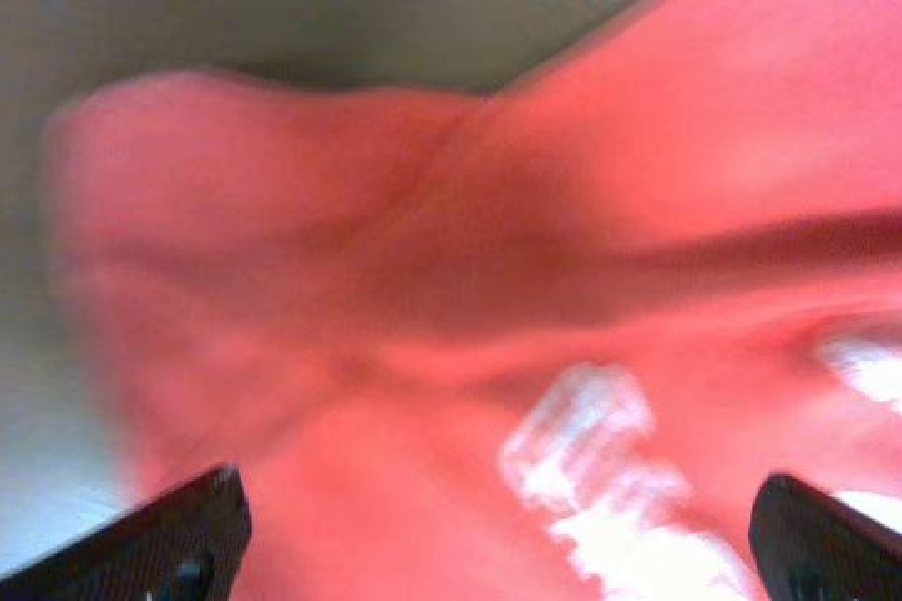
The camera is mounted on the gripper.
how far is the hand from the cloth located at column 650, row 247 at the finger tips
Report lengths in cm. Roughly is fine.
Approx. 10 centimeters.
